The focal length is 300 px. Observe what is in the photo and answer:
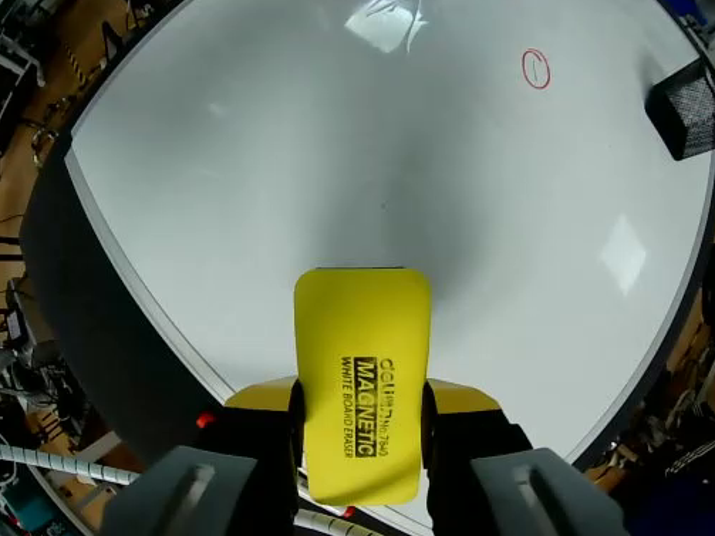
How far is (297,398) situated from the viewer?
100mm

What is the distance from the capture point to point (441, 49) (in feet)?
0.563

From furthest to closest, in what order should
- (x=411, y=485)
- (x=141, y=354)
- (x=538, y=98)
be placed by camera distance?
(x=141, y=354)
(x=538, y=98)
(x=411, y=485)

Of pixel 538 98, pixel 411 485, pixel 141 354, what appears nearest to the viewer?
pixel 411 485

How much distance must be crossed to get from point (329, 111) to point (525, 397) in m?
0.241

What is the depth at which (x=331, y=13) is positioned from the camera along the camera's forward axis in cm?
17.3

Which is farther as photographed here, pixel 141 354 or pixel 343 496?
pixel 141 354

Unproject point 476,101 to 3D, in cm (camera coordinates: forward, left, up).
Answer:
(17.2, -8.3, 11.4)

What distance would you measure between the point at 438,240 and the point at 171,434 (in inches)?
10.46

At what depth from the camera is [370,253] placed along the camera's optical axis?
0.179 meters

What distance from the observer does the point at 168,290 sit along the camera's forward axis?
18.5 centimetres

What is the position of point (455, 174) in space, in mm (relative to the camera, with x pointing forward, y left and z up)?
(175, -62, 59)

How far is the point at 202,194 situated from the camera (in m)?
0.182

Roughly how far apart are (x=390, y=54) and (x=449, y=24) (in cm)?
6.3

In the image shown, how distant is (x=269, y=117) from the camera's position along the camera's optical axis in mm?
178

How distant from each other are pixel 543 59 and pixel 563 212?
0.135 metres

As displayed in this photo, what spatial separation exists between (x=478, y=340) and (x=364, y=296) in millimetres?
111

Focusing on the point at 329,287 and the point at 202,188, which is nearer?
the point at 329,287

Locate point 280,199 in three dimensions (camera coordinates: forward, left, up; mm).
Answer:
(180, 48, 42)

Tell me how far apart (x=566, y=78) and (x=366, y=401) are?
27.5 centimetres

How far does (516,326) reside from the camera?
176 mm

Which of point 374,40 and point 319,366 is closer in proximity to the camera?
point 319,366

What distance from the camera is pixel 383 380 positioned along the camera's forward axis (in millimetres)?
102
